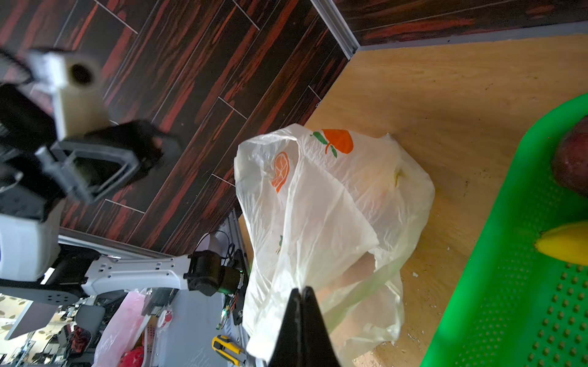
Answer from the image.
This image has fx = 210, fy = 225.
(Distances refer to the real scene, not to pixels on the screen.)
Question: Measure the straight-line distance from point (315, 14) to point (87, 222). A rough figure will do.
Answer: 97 centimetres.

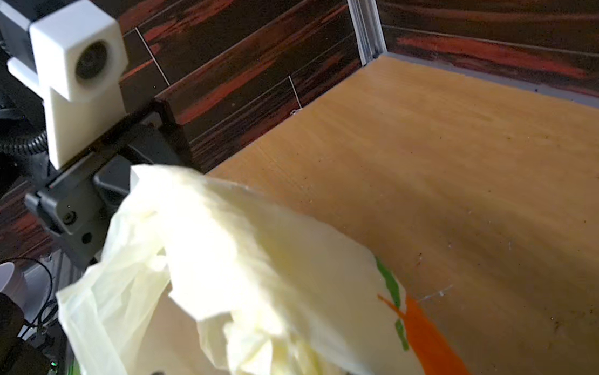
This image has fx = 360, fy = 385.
Question: Measure the straight-line distance from point (256, 307) to point (475, 246). A rough figure will do.
Answer: 35 centimetres.

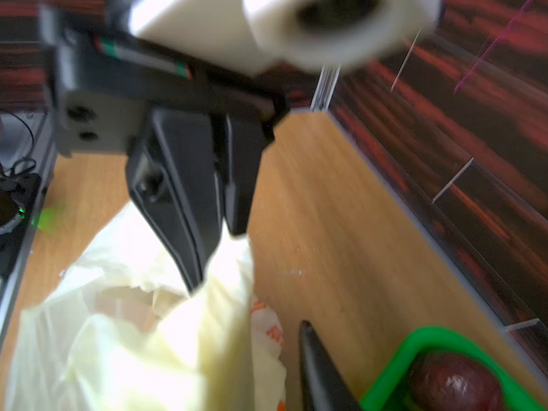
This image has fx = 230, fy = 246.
Question: Measure the straight-line distance from point (82, 32) to point (492, 68). A rough figure will do.
Answer: 51 centimetres.

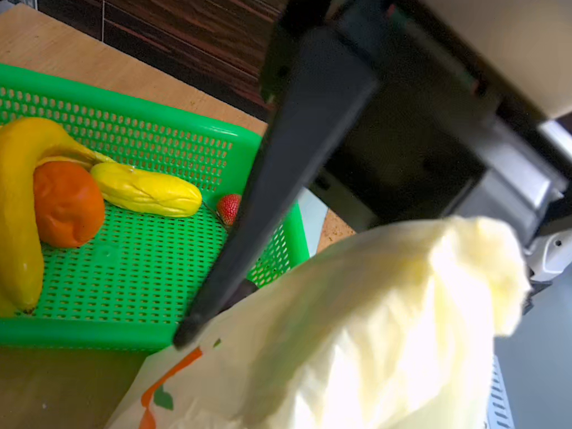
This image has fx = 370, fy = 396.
Question: Measure the straight-line distance from point (236, 68) to point (103, 53). A rough figure will do.
Answer: 21 centimetres.

